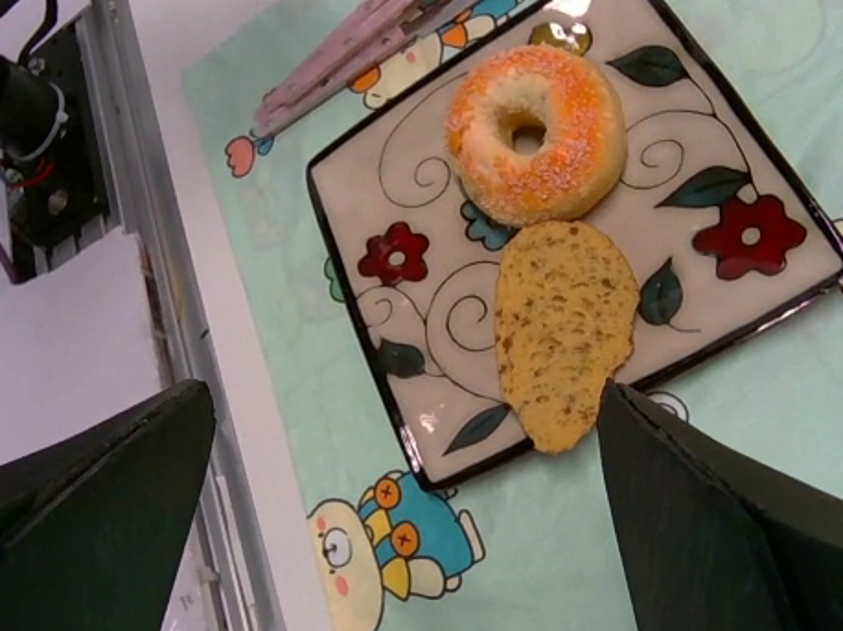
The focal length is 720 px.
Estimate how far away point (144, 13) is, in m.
0.577
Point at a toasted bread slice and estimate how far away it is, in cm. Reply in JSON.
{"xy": [564, 330], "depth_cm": 31.3}
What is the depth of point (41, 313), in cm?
52.0
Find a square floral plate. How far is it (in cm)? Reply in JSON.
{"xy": [435, 354], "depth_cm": 36.0}
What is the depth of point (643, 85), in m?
0.350
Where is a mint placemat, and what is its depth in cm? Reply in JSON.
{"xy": [545, 606], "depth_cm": 31.3}
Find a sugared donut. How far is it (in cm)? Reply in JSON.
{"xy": [536, 135], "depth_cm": 35.1}
